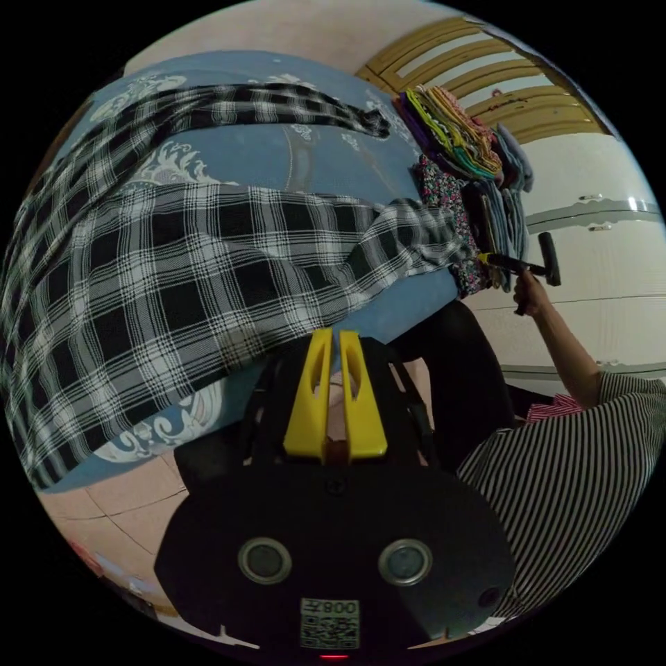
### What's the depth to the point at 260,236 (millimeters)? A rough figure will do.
225

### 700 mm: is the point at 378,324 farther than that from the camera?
No

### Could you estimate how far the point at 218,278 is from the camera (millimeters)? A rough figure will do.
196

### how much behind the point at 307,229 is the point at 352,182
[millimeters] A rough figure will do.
57

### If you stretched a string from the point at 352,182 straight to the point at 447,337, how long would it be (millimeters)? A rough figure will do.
445

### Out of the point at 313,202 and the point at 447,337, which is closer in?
point at 313,202

